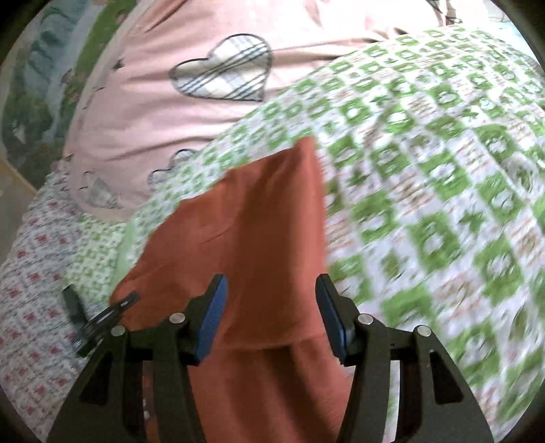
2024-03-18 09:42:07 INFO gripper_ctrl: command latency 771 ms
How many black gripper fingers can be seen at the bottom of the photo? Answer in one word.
Two

Who's closer to the camera, the surface at x=203, y=167 or the surface at x=108, y=180? Use a full sentence.
In the depth comparison of the surface at x=203, y=167 and the surface at x=108, y=180, the closer one is the surface at x=203, y=167.

Checking: how far is the green-and-white checked cover at x=443, y=170 from my camera right now, in cm? Use a full sentence.
The estimated depth of the green-and-white checked cover at x=443, y=170 from the camera is 12.9 cm.

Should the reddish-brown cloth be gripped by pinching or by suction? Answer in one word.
Pinching

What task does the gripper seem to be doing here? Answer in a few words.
handling cloth on a bed

Report the depth value at the surface at x=358, y=291. Use cm. Use a full sentence.
Along the camera's viewing axis, the surface at x=358, y=291 is 14.7 cm out.

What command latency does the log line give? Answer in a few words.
771 ms

